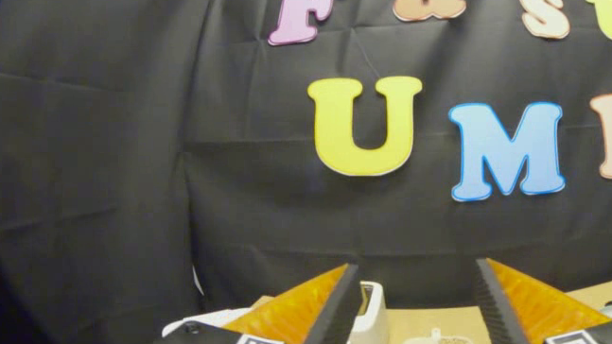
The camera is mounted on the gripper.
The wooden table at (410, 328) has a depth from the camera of 73.6cm.
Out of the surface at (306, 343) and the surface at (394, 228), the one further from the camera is the surface at (394, 228).
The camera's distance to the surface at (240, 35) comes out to 110.8cm.
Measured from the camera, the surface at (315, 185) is 101.0cm away.
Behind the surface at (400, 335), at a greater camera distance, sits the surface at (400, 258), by 22.1cm.
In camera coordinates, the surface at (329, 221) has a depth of 100.3cm.
